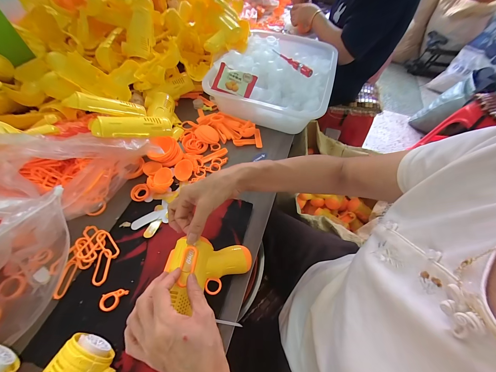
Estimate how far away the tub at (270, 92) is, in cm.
58.1
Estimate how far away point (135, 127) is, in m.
0.365
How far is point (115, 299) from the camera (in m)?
0.309
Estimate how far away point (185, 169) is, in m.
0.431
